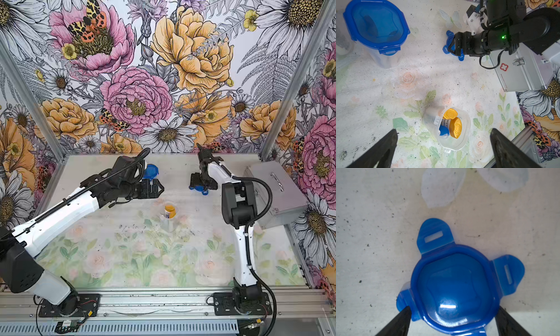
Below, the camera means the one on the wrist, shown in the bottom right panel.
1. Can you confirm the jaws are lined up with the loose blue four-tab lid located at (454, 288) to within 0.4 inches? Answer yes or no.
No
